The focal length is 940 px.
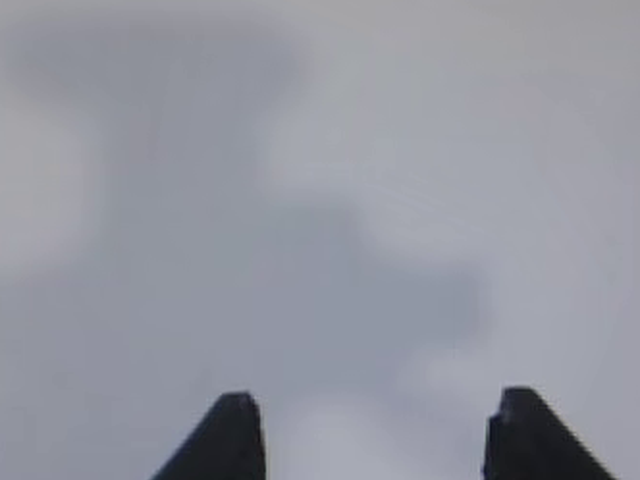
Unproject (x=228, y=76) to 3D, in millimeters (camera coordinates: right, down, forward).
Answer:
(-31, -56, 326)

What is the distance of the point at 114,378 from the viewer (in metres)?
0.302

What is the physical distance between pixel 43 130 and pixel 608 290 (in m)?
0.195

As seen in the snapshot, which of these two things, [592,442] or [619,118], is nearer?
[592,442]

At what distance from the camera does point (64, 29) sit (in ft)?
1.080

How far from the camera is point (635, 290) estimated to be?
31.0 centimetres

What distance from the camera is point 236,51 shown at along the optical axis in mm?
328

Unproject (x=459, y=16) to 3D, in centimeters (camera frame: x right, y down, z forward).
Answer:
(5.0, -8.0, 33.2)

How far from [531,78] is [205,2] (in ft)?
0.384

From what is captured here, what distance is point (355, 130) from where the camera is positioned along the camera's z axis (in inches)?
12.68

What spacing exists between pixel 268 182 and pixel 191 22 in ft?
0.210

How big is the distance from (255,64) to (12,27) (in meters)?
0.083

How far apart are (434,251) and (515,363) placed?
0.045 meters

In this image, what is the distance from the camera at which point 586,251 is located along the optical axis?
313 millimetres

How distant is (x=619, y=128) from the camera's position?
0.323 meters

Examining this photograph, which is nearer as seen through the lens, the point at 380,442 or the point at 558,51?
the point at 380,442

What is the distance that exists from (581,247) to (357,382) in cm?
8.8

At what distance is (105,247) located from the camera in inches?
12.27

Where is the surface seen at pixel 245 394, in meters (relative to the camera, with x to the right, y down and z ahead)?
(-0.022, 0.046, 0.286)

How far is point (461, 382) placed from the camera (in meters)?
0.303
